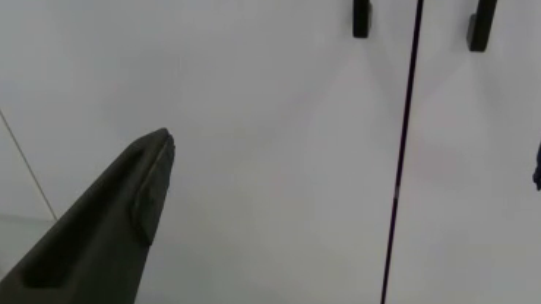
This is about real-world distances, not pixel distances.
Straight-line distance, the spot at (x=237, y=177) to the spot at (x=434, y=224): 0.20 metres.
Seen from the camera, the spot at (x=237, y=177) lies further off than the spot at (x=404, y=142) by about 0.07 metres.
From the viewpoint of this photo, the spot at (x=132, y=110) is 0.45 metres away.
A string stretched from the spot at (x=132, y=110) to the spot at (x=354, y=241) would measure 0.25 metres.
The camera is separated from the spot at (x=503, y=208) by 0.41 metres.
